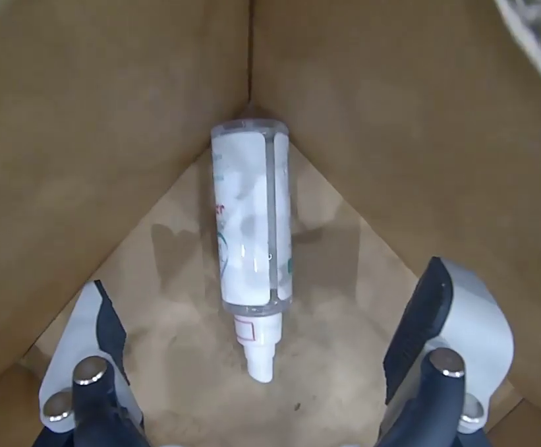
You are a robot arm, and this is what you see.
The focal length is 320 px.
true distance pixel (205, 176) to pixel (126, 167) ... 2.5 inches
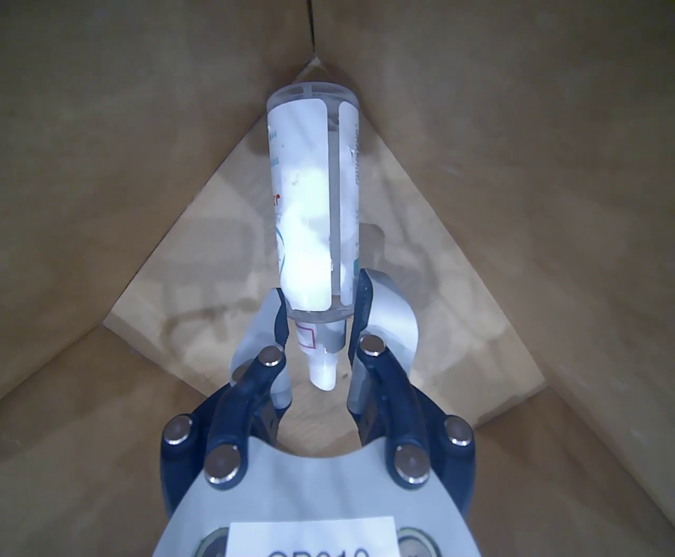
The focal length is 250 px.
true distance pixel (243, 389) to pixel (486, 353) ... 7.3 inches
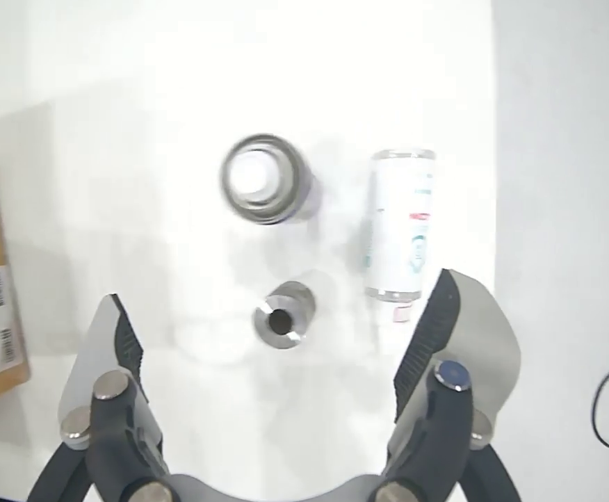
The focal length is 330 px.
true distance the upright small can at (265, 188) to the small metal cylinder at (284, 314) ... 4.0 inches
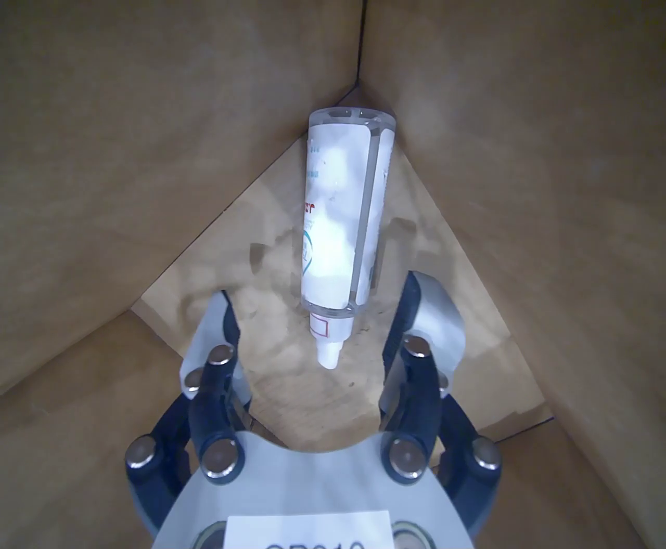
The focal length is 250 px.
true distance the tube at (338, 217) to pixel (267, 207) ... 2.4 inches
